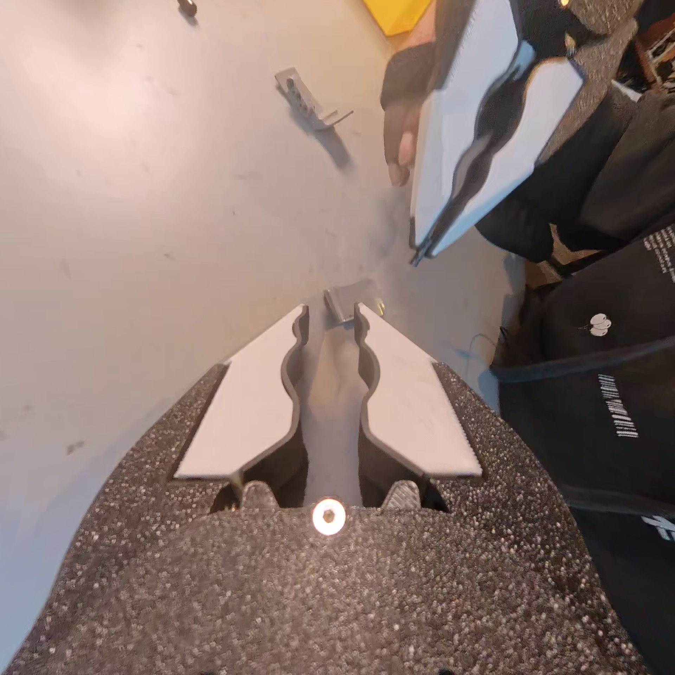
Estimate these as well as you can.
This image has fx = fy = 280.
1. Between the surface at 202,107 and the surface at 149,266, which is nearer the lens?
surface at 149,266
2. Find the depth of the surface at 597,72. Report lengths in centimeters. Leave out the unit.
13.4
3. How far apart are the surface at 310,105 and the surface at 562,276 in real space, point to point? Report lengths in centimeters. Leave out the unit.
39.5
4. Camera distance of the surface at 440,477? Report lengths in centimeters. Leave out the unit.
6.3
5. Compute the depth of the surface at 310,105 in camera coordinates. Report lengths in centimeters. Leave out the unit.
19.8
